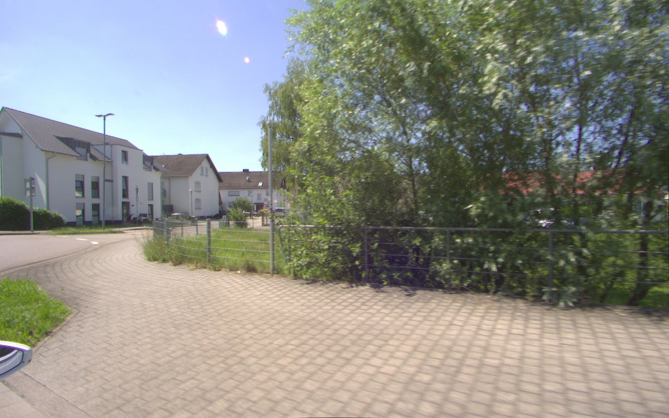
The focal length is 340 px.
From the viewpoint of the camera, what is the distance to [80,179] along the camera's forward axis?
115ft

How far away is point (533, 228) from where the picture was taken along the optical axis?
227 inches

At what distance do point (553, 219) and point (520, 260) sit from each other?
79 cm

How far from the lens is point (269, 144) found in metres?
26.3

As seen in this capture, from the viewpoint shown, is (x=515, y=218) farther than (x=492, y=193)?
No

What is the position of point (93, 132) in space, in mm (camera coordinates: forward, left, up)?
(42504, 29986, 9896)

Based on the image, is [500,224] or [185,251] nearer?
[500,224]

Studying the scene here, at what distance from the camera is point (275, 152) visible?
25.1m

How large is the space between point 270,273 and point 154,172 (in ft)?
150

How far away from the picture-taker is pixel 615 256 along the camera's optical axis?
4.65 m

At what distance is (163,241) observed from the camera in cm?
980

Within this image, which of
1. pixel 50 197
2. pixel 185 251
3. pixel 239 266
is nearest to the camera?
pixel 239 266

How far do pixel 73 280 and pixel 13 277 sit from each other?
1.22 m

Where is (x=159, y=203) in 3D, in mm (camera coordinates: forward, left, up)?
(47418, 24266, 1532)

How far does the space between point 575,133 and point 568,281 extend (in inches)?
86.1

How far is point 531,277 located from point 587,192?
229 centimetres

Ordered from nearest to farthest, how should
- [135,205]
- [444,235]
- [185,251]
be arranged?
[444,235] < [185,251] < [135,205]

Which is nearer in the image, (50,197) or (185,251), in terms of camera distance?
(185,251)

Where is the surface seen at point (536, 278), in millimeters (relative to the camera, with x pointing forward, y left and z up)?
(5741, -3389, -1010)

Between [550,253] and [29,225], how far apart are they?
1392 inches

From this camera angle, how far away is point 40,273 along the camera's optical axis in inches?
308

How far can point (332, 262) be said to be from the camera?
6.63 meters

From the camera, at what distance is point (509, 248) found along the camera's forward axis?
523cm
